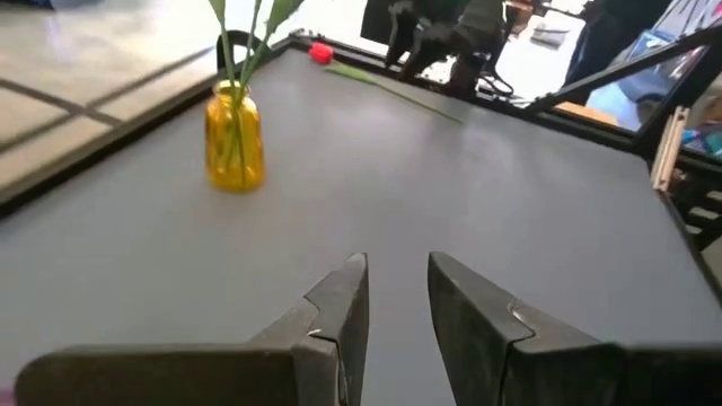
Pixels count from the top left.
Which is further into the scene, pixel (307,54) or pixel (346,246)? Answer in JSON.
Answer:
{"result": "pixel (307,54)"}
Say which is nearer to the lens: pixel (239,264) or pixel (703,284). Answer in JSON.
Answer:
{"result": "pixel (239,264)"}
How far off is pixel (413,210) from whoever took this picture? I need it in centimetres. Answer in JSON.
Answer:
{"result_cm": 45.1}
